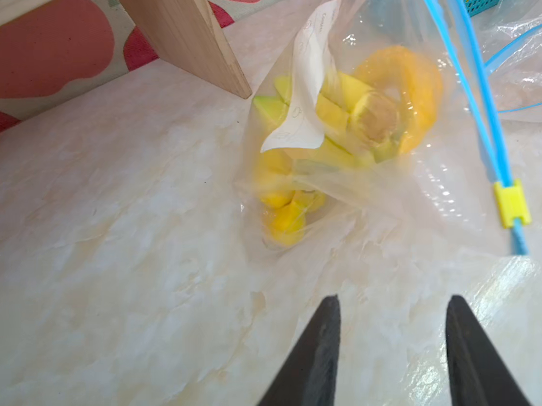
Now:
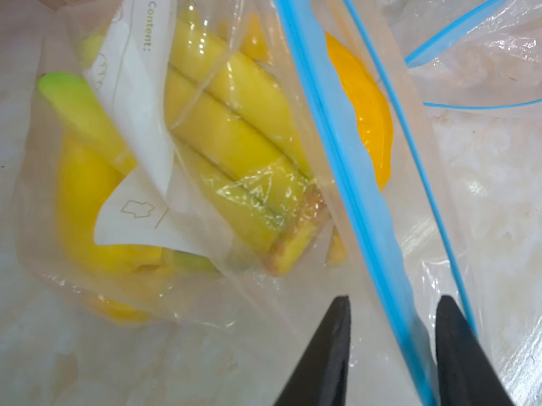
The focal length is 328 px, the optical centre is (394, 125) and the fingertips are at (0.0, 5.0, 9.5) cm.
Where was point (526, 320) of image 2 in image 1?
out of view
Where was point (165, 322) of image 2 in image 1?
[316, 272]
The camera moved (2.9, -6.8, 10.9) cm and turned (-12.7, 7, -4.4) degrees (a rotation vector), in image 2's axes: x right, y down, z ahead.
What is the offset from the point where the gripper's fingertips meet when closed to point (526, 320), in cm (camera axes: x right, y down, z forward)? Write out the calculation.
Same point in image 1: out of view, so can't triangulate
Depth by eye ≈ 23.6 cm
Right of the camera ≈ 9.5 cm
Down from the camera ≈ 13.2 cm
Offset = (right, down, depth) − fingertips = (9.5, 13.2, 23.6) − (0.0, 5.0, 9.5) = (9.5, 8.2, 14.1) cm
Would the fingertips close on that exact spot? no
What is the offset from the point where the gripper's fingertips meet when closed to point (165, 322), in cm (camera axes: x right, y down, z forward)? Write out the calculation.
Same point in image 1: (316, 272)
Lens distortion: small
Without the rotation = (316, 272) rotated by (12.7, -7, 4.4) degrees = (271, 188)
Disparity in y = 188 − 322 = -134 px
Pixels from centre = 188 − 125 = 63 px
Depth = (focal length × move down − pixels from centre × move ahead) ÷ disparity = (328 × (-6.8) − 63 × 10.9) ÷ (-134) = (-2230.4 − 686.7) ÷ (-134) = -2917.1 ÷ (-134) = 21.8 cm
Right of the camera ≈ -15.2 cm
Down from the camera ≈ 12.4 cm
Offset = (right, down, depth) − fingertips = (-15.2, 12.4, 21.8) − (0.0, 5.0, 9.5) = (-15.2, 7.4, 12.3) cm
Would the fingertips close on that exact spot? no
